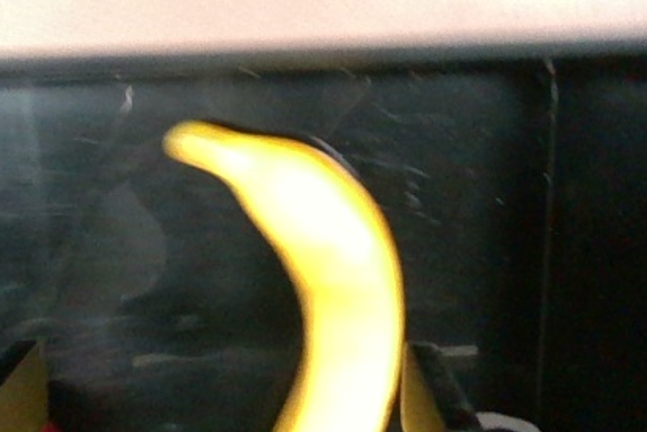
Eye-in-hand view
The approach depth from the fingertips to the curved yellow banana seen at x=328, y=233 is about 2 in.
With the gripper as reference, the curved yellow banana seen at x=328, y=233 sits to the right.
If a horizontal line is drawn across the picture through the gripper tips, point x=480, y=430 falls below it.
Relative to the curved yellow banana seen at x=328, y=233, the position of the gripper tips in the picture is lower.
